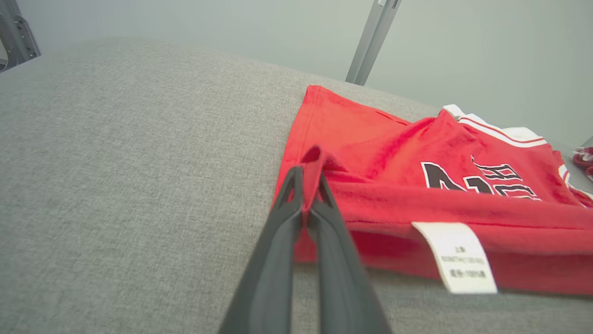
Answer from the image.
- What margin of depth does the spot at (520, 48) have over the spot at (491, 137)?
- 317 mm.
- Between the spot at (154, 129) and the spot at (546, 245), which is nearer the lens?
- The spot at (546, 245).
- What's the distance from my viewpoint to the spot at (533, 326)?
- 156 mm.
